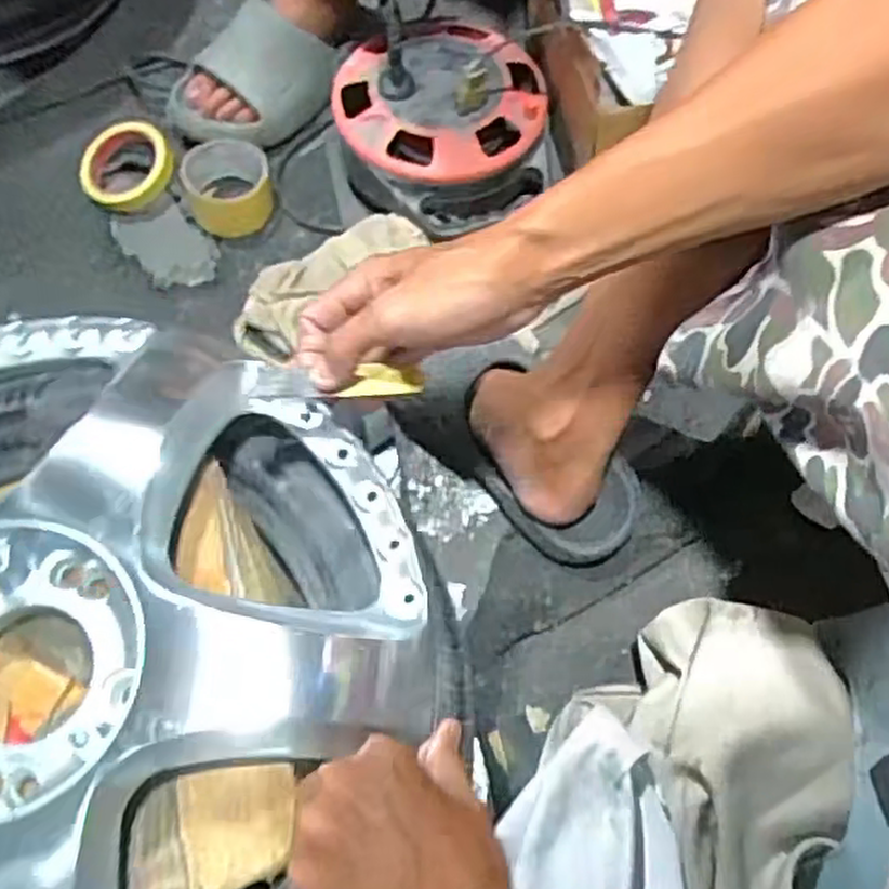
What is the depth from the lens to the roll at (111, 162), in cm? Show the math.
Edges: (79, 166), (175, 166)
Actual size across the view ≈ 10.1 cm
Size in the image = 175 - 79 = 96 px
Focal length ≈ 850 px
Distance from the camera = focal length * actual size / size in the image = 850 * 10.1 / 96 = 89.4 cm
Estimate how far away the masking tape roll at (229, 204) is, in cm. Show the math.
Edges: (226, 139), (226, 239)
Actual size across the view ≈ 10.1 cm
Size in the image = 239 - 139 = 100 px
Distance from the camera = focal length * actual size / size in the image = 850 * 10.1 / 100 = 85.8 cm
